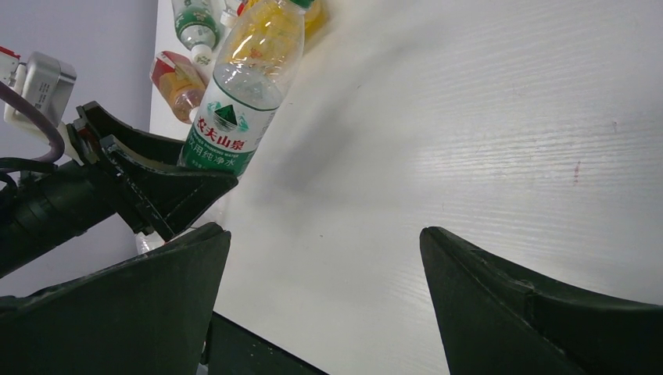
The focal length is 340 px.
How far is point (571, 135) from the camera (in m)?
0.22
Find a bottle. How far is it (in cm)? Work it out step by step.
Position in the image: (222, 117)
Edge pixels: (213, 69), (283, 96)
Span in pixels = √((283 - 213)² + (96 - 69)²) = 75 px
Real span ≈ 6.2 cm
Depth = focal length · real span / span in pixels = 340 · 6.2 / 75 = 28.1 cm
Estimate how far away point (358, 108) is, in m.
0.35
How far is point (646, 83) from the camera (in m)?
0.20
